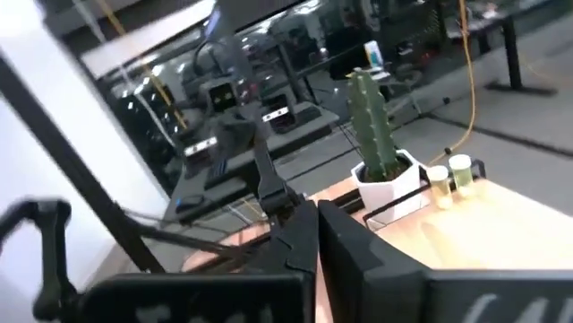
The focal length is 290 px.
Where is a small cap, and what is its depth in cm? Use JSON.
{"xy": [460, 161], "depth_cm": 40.9}
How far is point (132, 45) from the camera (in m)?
3.29
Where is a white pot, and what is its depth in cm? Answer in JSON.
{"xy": [379, 193], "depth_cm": 59.0}
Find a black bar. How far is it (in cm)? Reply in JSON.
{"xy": [27, 107], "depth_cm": 54.1}
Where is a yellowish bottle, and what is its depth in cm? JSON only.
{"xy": [436, 171], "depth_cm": 41.2}
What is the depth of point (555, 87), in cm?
247.4
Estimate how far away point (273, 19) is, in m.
3.22
